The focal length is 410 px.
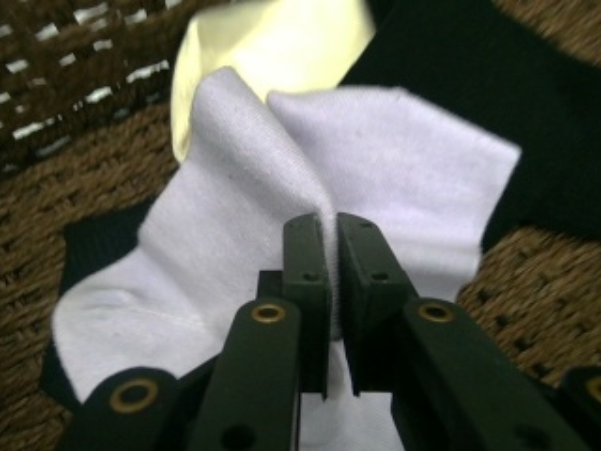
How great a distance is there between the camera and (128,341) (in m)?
0.12

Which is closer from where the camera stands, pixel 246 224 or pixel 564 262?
pixel 246 224

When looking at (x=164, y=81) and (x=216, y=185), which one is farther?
(x=164, y=81)

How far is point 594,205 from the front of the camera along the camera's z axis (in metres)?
0.16

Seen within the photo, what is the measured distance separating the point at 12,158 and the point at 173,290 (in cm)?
10.1

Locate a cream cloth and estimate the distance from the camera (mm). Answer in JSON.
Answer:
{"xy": [280, 36], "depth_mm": 159}

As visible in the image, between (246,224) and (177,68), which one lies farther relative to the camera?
(177,68)

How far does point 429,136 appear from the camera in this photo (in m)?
0.13

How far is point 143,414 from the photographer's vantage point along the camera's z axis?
0.05 meters

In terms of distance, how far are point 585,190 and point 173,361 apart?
163 millimetres

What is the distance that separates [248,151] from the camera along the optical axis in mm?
100

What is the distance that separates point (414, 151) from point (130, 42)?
108mm

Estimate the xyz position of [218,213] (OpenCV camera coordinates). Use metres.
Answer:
(-0.024, -0.003, 0.117)

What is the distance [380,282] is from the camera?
0.08m

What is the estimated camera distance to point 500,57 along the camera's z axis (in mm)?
137

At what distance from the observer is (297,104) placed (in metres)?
0.14

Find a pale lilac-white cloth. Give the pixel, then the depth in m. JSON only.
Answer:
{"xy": [374, 177], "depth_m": 0.137}

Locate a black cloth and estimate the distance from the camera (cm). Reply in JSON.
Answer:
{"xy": [600, 141], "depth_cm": 16.4}

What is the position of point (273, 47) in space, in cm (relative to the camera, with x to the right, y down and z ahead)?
(-1.1, -6.9, 15.8)

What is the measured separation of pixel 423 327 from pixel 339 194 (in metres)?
0.07
